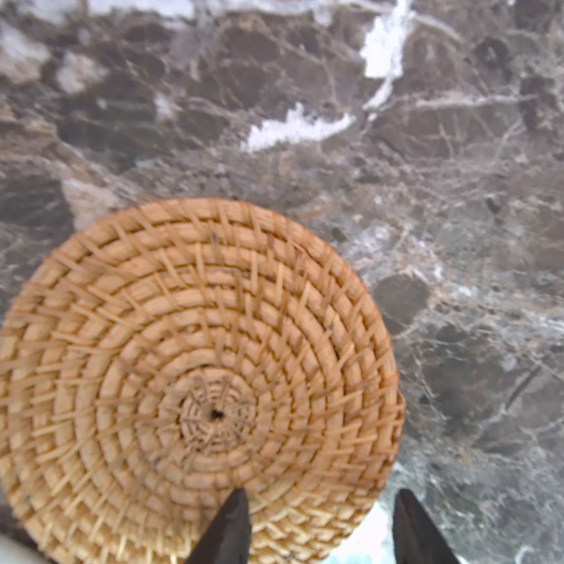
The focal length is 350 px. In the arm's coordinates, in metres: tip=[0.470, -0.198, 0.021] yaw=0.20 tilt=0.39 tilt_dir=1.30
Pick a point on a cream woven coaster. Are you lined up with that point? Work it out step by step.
Cream woven coaster: pixel (198, 404)
Spot straight below the gripper: (319, 501)
Gap right in the picture ~ -0.031 m
Gap up in the picture ~ 0.027 m
Picture right, in the arm's axes = (cos(yaw), sin(yaw)) = (cos(0.20), sin(0.20)) = (0.980, 0.199)
Picture up, in the arm's axes = (-sin(yaw), cos(yaw)) = (-0.199, 0.980)
Move = gap right * picture right + gap up * picture up = -0.031 * (0.980, 0.199) + 0.027 * (-0.199, 0.980) = (-0.036, 0.020) m
Target = tip + move = (0.470, -0.198) + (-0.036, 0.020) = (0.434, -0.178) m
Length of the move = sqrt((-0.036)**2 + 0.020**2) = 0.041 m
Lined up (within 0.02 m)? 0.041 >= 0.02, so no
